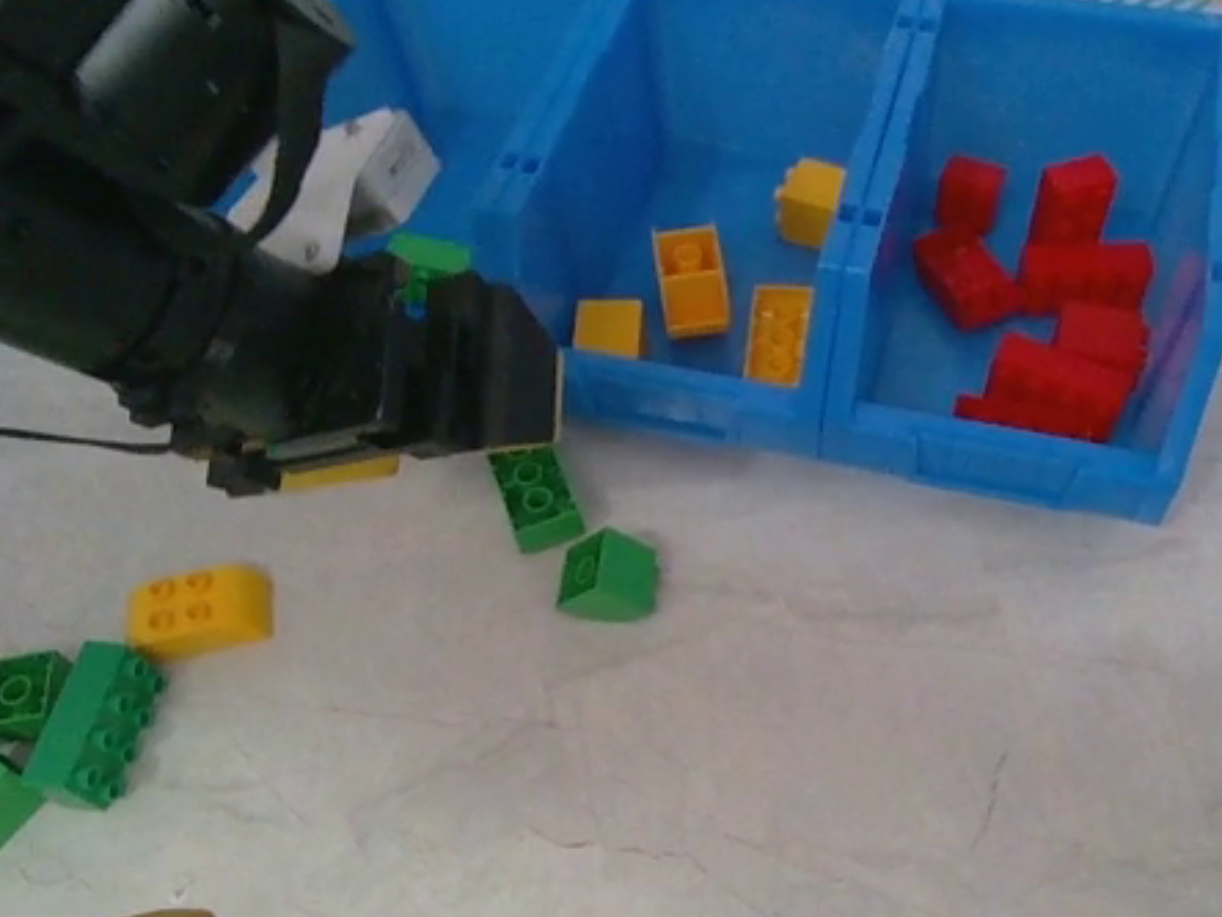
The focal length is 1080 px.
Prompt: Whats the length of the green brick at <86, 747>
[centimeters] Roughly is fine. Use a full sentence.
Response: Measured along its longest side, the green brick at <86, 747> is about 6 cm.

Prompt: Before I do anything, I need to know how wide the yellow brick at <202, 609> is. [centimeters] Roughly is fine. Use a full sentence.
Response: Measured across, the yellow brick at <202, 609> comes to 3 cm.

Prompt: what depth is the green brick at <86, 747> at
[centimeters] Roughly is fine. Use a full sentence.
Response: The green brick at <86, 747> lies at roughly 43 cm from the camera.

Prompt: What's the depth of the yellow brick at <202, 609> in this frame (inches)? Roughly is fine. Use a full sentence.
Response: Seen from the camera, the yellow brick at <202, 609> lies at a depth of 19 in.

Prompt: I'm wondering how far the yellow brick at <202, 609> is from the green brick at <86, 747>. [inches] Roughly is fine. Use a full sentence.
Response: The vector from the green brick at <86, 747> to the yellow brick at <202, 609> has a length of 3 in.

